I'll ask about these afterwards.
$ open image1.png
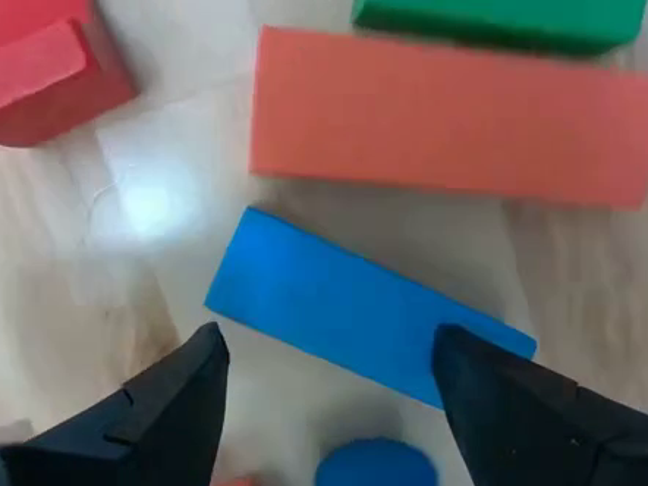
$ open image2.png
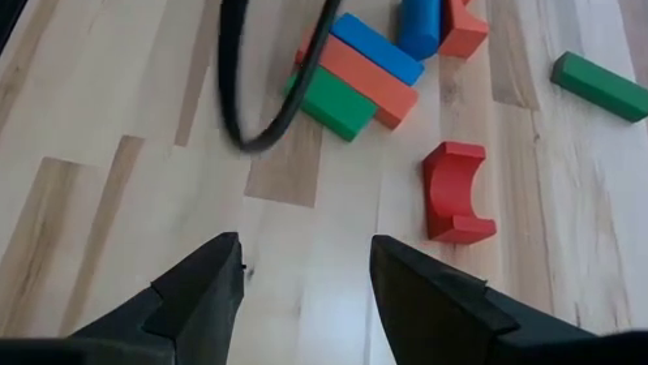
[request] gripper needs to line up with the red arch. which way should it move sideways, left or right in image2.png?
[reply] right
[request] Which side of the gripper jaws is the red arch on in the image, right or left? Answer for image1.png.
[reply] left
